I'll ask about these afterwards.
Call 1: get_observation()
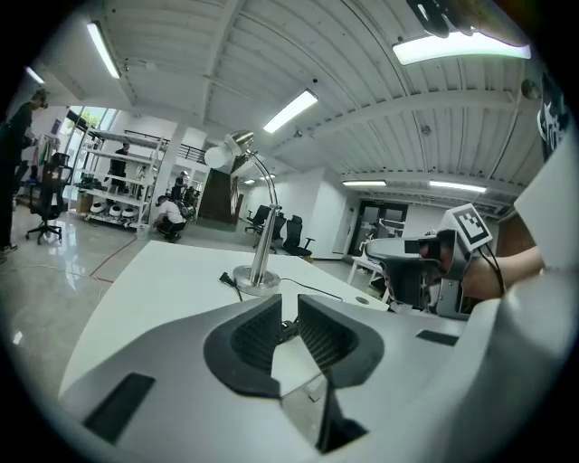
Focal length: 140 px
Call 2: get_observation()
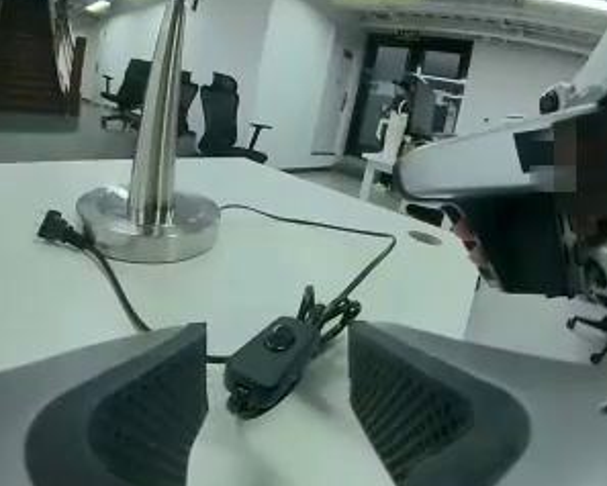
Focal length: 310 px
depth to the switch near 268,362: 0.14 meters.
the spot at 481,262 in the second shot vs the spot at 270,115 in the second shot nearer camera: The spot at 481,262 in the second shot.
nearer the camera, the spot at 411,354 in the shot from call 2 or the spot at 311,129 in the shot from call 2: The spot at 411,354 in the shot from call 2.
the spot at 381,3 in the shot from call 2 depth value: 3.34 meters.
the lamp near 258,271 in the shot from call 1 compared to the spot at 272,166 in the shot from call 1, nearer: The lamp near 258,271 in the shot from call 1.
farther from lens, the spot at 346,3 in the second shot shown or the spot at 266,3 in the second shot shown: The spot at 346,3 in the second shot shown.
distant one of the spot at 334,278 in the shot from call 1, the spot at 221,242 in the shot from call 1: The spot at 221,242 in the shot from call 1.
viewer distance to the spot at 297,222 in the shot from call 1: 3.10 meters.
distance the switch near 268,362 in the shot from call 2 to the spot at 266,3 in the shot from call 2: 3.80 meters.
